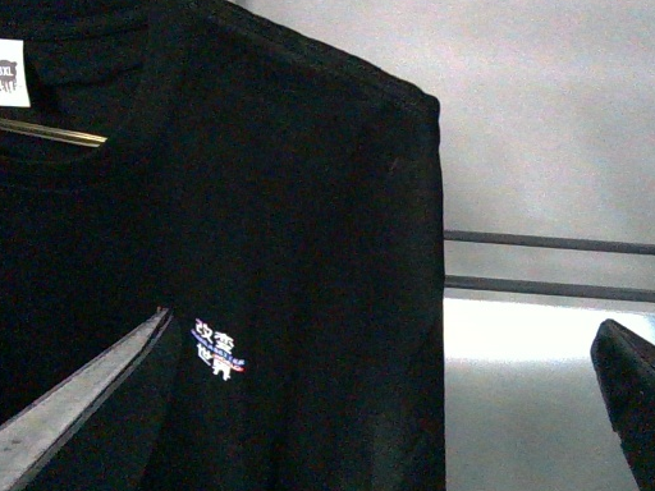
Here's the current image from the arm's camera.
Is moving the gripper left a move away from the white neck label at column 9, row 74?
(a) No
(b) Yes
(a)
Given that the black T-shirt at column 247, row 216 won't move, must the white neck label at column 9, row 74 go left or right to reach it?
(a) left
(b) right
(b)
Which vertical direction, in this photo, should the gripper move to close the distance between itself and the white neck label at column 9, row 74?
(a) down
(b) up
(b)
